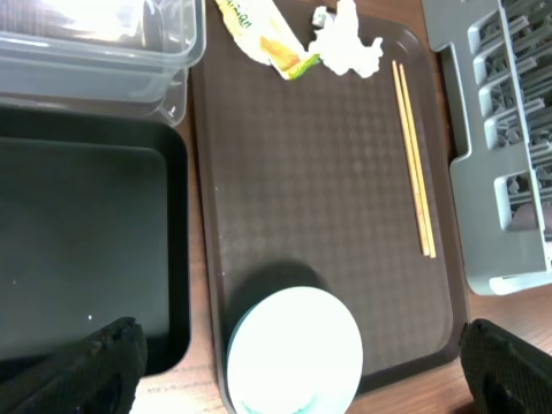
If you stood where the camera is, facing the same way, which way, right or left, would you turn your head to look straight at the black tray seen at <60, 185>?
left
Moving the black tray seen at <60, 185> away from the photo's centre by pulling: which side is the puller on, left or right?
left
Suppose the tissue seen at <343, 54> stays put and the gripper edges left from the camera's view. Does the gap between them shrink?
no
